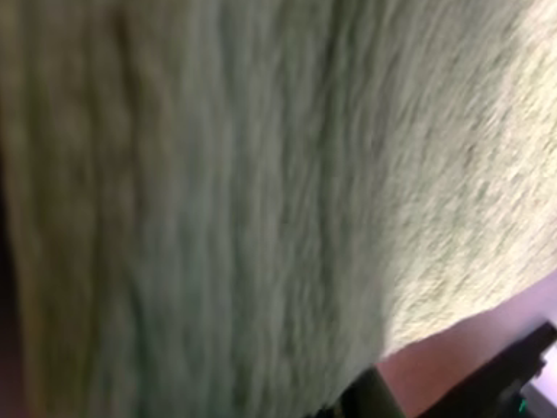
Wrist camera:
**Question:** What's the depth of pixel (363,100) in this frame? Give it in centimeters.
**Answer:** Approximately 6.1 cm.

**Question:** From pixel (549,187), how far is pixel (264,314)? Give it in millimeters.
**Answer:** Approximately 100 mm.

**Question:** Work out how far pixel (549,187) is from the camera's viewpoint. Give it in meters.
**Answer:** Approximately 0.129 m.

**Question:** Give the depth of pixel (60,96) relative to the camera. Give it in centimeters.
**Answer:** Approximately 4.1 cm.

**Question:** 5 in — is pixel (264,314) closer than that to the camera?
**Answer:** Yes.

